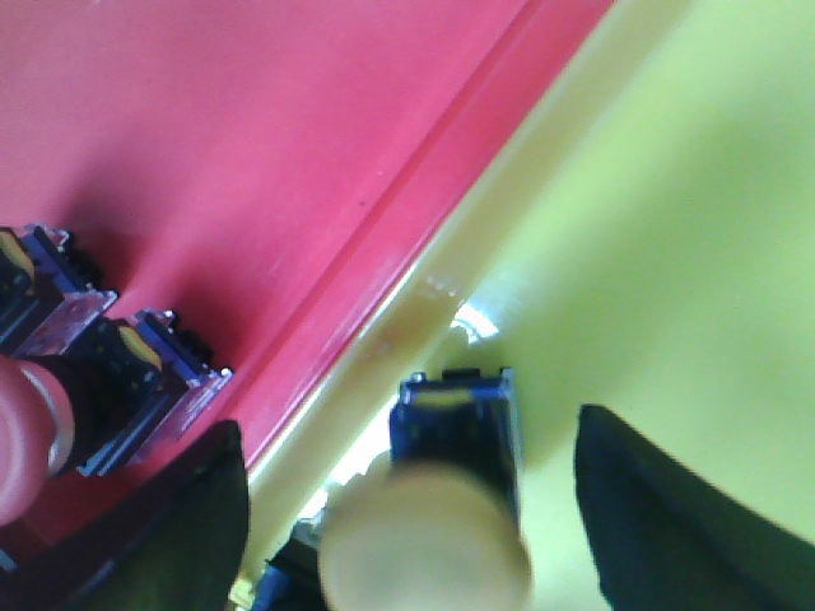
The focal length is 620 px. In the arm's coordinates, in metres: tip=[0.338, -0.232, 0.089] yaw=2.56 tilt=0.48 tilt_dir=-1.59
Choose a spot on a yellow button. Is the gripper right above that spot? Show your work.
Yellow button: at (427, 549)
Where the gripper would land: (415, 461)
Error right in the image: about 0.004 m
Error up in the image: about -0.012 m
Image right, in the arm's axes = (cos(yaw), sin(yaw)) = (cos(2.56), sin(2.56)) = (-0.836, 0.549)
Image up, in the arm's axes = (-sin(yaw), cos(yaw)) = (-0.549, -0.836)
Move = error right * image right + error up * image up = 0.004 * (-0.836, 0.549) + (-0.012) * (-0.549, -0.836) = (0.003, 0.012) m
Goal = tip + move = (0.338, -0.232) + (0.003, 0.012) = (0.341, -0.220) m
Distance to move = sqrt(0.003^2 + 0.012^2) = 0.012 m
Lined up (within 0.02 m)? 0.012 < 0.02, so yes
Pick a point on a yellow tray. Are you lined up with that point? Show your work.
Yellow tray: at (662, 229)
Where the gripper would land: (415, 461)
Error right in the image: about 0.052 m
Error up in the image: about 0.048 m
Image right, in the arm's axes = (cos(yaw), sin(yaw)) = (cos(2.56), sin(2.56)) = (-0.836, 0.549)
Image up, in the arm's axes = (-sin(yaw), cos(yaw)) = (-0.549, -0.836)
Move = error right * image right + error up * image up = 0.052 * (-0.836, 0.549) + 0.048 * (-0.549, -0.836) = (-0.070, -0.012) m
Goal = tip + move = (0.338, -0.232) + (-0.070, -0.012) = (0.268, -0.244) m
Distance to move = sqrt((-0.070)^2 + (-0.012)^2) = 0.071 m
Lined up (within 0.02 m)? 0.071 >= 0.02, so no
